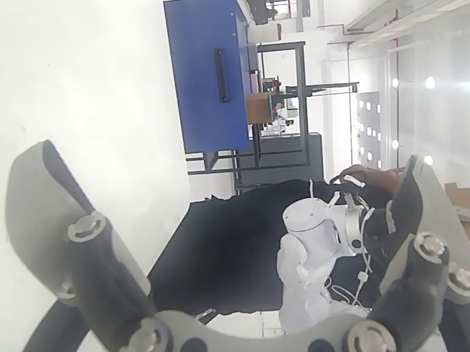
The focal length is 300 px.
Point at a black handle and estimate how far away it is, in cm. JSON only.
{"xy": [218, 52], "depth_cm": 76.4}
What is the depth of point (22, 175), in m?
0.08
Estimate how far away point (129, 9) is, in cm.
51.0
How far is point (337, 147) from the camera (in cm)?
673.6
